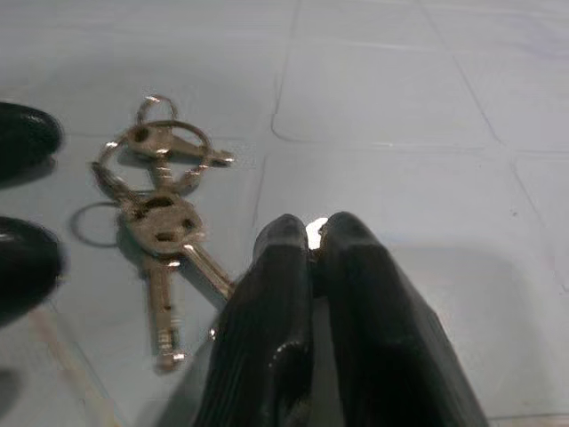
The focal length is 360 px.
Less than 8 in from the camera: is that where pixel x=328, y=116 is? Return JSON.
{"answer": true}
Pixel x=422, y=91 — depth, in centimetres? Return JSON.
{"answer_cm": 19.5}
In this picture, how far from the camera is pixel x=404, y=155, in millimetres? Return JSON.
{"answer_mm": 152}
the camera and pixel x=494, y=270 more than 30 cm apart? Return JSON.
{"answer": false}
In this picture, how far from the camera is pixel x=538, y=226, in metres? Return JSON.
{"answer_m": 0.131}
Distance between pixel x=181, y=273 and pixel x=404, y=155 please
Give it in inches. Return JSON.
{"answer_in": 4.0}
